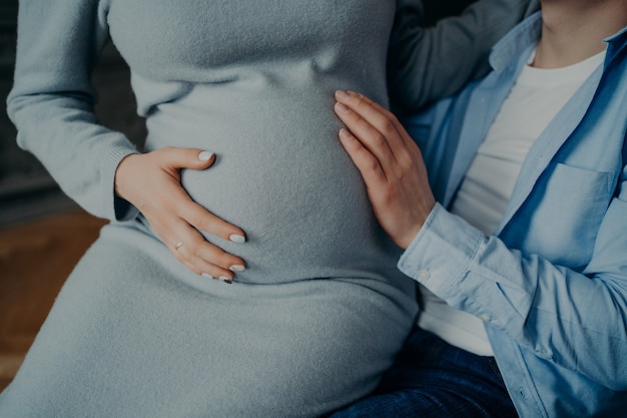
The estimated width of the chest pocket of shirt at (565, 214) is 12 cm.
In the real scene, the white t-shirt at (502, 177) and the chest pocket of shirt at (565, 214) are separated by 14 cm, point to point.
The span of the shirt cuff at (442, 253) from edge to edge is 10 cm.
